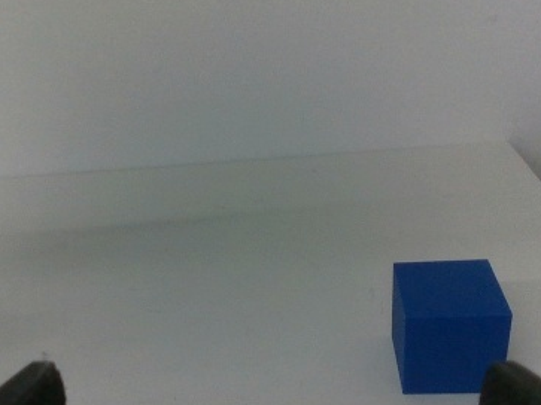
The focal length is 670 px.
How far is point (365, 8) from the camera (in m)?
0.572
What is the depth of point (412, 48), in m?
0.588
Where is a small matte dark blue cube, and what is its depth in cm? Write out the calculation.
Position in the image: (449, 303)
Endpoints: (450, 261), (453, 392)
Size in the image = √((453 - 450)² + (392 - 261)²) = 131 px
Real size ≈ 6.8 cm
Distance = focal length × real size / size in the image = 670 × 6.8 / 131 = 34.8 cm
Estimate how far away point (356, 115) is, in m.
0.618
